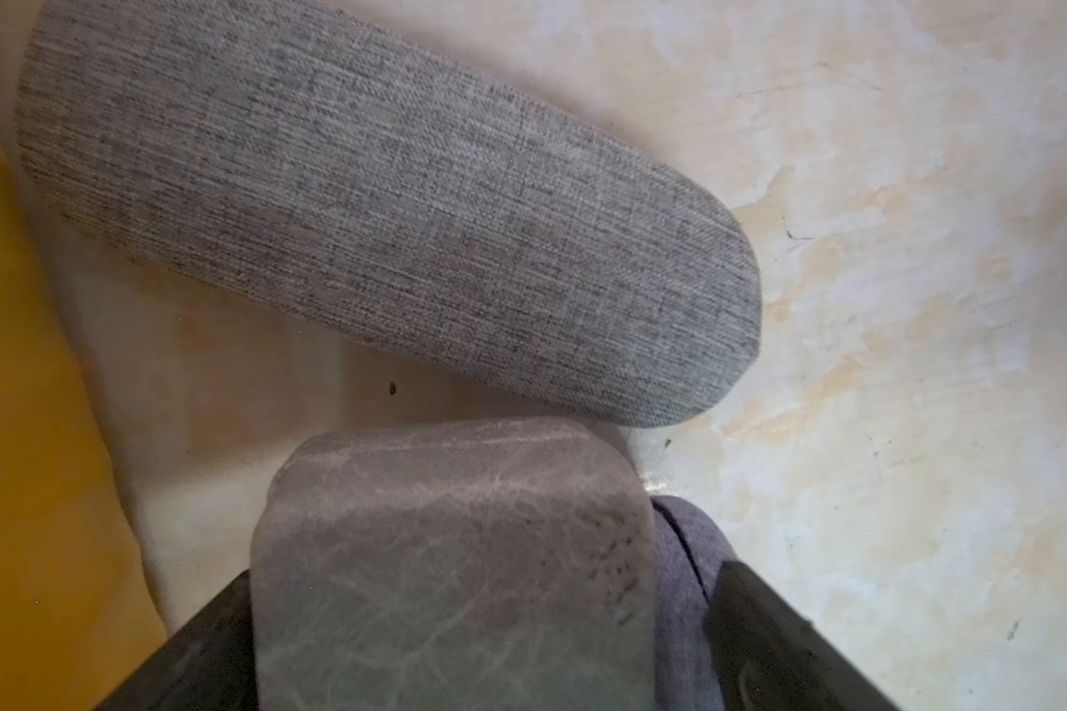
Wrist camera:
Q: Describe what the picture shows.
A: A long, rounded case covered in woven fabric lies on a pale, mottled surface, with part of a gripper at the bottom and something yellow along the left edge.
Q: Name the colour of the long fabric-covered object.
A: The long fabric-covered object is grey.
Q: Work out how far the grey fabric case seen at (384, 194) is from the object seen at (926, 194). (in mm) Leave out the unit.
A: 163
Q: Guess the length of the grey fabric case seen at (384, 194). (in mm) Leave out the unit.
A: 151
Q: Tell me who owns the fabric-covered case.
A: Can't tell from the photo.
